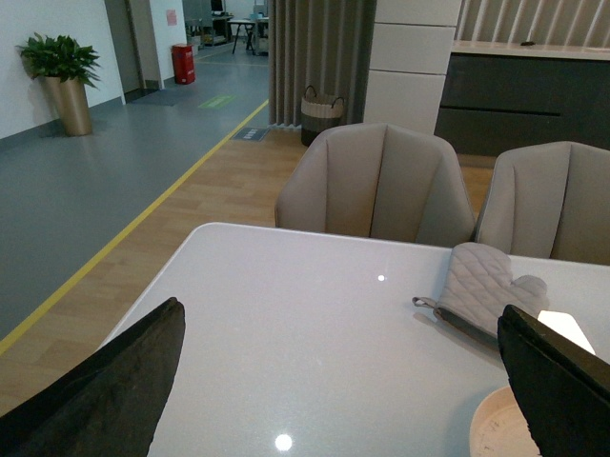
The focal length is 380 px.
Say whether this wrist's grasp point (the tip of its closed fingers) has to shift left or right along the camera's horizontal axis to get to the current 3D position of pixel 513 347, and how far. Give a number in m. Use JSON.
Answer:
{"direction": "right", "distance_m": 0.043}

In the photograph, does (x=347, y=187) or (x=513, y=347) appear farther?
(x=347, y=187)

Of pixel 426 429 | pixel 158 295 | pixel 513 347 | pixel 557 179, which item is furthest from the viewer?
pixel 557 179

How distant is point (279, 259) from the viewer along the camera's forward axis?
0.744 m

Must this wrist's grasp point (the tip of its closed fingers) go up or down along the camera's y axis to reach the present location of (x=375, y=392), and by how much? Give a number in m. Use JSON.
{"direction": "down", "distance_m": 0.179}

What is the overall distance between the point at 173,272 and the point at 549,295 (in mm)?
661

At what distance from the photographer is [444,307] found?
0.567 metres

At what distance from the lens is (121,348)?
0.249ft

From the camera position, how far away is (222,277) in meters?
0.682

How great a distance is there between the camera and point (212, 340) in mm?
548

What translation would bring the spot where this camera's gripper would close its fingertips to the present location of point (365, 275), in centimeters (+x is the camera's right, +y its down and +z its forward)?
(10.3, 5.6, 59.9)

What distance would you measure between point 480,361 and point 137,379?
0.545 meters

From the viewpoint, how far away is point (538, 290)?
0.618 metres

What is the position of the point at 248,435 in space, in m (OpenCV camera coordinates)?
(-0.063, 0.227, 0.425)

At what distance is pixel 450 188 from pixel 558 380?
781mm

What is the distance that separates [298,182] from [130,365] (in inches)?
30.52

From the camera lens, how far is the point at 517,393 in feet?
0.301

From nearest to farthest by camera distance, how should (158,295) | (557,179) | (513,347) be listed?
(513,347), (158,295), (557,179)

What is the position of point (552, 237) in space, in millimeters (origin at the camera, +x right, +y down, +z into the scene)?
(536, 8, 816)

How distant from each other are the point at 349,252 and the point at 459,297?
252 millimetres

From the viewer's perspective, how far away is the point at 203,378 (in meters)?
0.489

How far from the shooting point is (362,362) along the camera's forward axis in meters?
0.518

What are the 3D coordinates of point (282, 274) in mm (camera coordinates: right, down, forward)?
(-40, 75, 695)

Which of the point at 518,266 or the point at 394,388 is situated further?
the point at 518,266

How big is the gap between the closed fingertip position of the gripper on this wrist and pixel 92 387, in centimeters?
5.8

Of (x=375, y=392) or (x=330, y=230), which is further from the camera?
(x=330, y=230)

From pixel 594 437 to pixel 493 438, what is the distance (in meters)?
0.424
